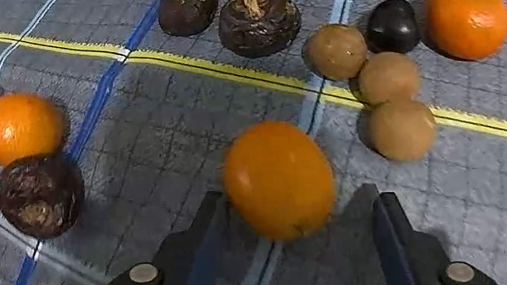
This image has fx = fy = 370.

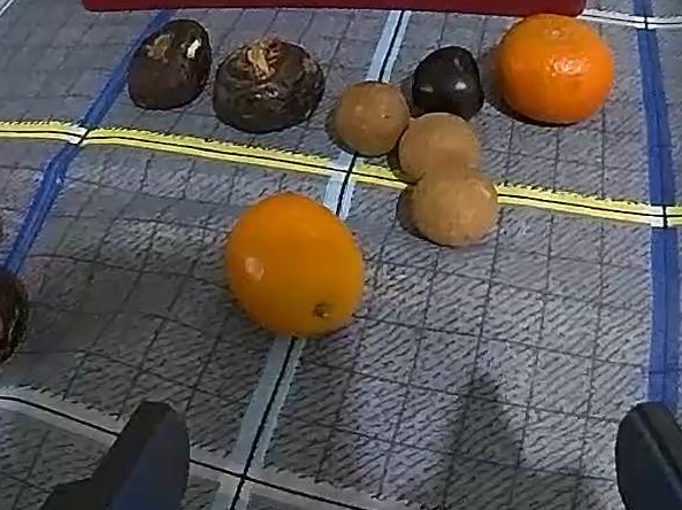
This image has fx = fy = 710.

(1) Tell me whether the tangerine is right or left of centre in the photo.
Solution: right
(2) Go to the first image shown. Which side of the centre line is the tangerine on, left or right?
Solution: right
